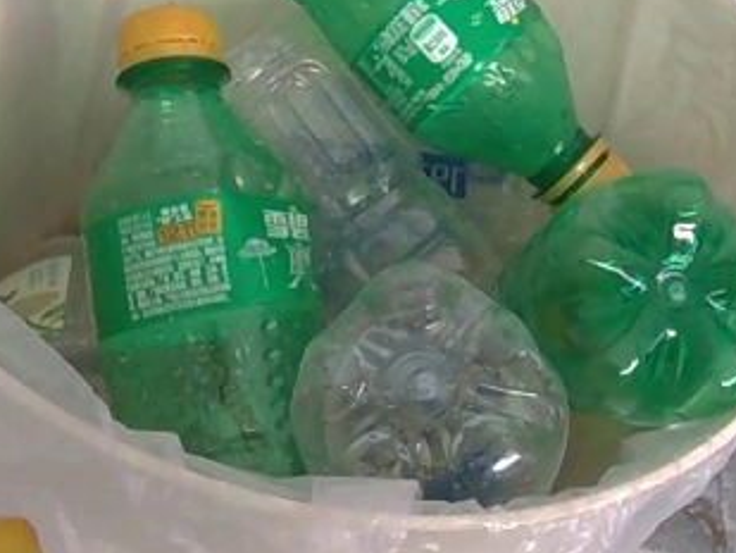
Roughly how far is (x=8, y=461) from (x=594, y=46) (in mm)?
257

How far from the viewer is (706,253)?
20.7 centimetres

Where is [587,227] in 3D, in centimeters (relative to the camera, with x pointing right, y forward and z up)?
(5.2, 21.5, 1.1)

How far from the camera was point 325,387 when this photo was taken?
202 mm

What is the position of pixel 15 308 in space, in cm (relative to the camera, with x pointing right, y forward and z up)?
(-11.3, 32.3, -1.0)

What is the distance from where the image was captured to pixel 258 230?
25.5 cm

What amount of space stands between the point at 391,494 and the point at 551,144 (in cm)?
16.5

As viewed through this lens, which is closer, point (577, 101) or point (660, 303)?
point (660, 303)

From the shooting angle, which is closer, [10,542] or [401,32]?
[10,542]

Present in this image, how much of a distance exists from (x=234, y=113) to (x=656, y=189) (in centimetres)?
13.0

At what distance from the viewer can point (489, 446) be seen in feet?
0.631

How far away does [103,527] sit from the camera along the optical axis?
16.6cm

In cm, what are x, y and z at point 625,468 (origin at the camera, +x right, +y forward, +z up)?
(5.4, 19.1, -4.0)

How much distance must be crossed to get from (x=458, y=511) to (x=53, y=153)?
10.72 inches

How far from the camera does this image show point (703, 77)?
12.02 inches

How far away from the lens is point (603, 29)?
33.6 centimetres

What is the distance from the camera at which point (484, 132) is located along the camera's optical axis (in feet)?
0.985

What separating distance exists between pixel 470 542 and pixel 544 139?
0.539 ft

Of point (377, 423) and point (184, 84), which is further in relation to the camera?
point (184, 84)

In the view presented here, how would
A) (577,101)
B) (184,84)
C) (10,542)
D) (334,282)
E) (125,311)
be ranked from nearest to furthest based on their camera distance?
(10,542), (125,311), (184,84), (334,282), (577,101)

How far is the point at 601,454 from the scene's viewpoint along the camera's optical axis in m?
0.215

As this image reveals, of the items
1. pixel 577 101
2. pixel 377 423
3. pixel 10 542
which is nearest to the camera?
pixel 10 542

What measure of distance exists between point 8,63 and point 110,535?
0.215 metres
